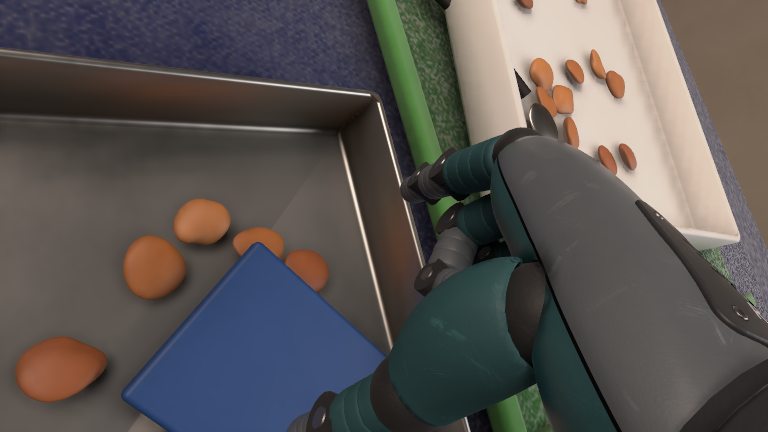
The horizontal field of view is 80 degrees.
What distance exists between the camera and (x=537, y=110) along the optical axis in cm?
40.0

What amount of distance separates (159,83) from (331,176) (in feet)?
0.39

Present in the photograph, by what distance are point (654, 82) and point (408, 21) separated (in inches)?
16.71

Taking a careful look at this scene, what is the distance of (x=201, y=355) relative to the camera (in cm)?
20.9

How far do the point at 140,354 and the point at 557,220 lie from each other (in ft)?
0.65

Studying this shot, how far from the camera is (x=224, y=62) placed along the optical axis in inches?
11.38

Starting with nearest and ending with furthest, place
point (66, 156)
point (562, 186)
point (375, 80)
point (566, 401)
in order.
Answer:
point (566, 401), point (562, 186), point (66, 156), point (375, 80)

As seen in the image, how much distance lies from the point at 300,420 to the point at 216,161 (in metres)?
0.16

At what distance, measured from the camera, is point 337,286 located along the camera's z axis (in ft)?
0.93

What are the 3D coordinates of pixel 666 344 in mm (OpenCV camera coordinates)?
(44, 20, 71)

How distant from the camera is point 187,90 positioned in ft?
0.75

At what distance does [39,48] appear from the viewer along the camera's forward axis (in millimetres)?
230

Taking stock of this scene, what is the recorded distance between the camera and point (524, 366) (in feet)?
0.31

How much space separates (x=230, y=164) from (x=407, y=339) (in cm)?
19.1

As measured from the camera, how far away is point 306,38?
1.099 feet

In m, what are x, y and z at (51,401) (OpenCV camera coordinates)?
(-0.131, 0.073, 0.182)

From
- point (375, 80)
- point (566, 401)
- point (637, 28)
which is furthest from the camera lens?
point (637, 28)

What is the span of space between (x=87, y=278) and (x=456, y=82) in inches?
12.00

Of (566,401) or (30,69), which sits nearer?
(566,401)

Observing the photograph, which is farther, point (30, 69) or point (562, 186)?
point (30, 69)

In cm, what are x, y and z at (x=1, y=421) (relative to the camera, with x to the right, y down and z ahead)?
(-14.7, 7.9, 17.8)

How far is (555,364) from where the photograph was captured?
0.268 ft
